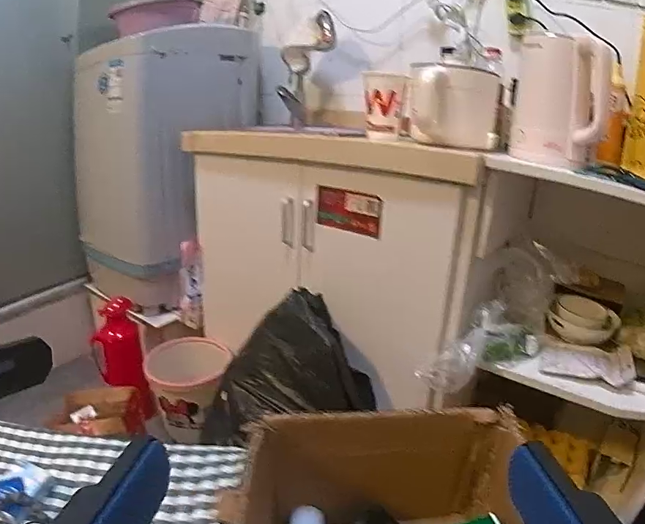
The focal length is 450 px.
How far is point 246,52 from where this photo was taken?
1.246 metres

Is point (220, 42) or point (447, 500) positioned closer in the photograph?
point (447, 500)

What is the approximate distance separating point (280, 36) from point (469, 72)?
865mm

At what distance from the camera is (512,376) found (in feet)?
2.428

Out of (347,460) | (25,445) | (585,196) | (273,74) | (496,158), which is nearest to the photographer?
(347,460)

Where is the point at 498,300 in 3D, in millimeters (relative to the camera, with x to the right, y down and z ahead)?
(330, 67, 806)

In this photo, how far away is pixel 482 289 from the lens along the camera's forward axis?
806mm

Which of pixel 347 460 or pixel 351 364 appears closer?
pixel 347 460

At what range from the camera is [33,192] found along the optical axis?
126.7 cm

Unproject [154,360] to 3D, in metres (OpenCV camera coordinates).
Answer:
(-0.454, 0.254, 1.135)

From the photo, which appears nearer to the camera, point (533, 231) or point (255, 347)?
point (255, 347)

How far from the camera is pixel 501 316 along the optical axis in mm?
766

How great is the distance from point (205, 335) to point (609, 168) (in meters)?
1.094

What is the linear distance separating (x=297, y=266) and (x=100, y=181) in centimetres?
69.8

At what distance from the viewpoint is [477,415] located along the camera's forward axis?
365 millimetres

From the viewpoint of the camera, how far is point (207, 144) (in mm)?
1032

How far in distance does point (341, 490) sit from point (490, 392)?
0.817 m

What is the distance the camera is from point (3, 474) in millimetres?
375

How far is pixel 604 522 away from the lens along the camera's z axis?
0.223ft

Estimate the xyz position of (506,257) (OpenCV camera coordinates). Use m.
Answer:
(0.355, -0.015, 0.825)

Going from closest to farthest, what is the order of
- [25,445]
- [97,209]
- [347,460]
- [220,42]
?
[347,460] → [25,445] → [220,42] → [97,209]

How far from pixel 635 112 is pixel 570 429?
76.5cm

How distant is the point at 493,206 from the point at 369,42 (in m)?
0.718
